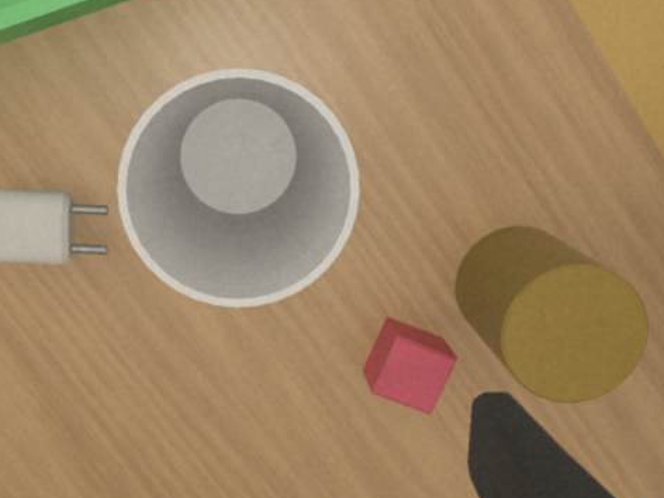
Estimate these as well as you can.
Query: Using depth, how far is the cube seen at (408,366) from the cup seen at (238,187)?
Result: From the cube seen at (408,366) to the cup seen at (238,187) it is 4.5 inches.
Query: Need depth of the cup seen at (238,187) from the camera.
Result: From the lens, the cup seen at (238,187) is about 14.7 inches away.
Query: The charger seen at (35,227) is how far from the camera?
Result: The range from the camera to the charger seen at (35,227) is 13.8 inches.
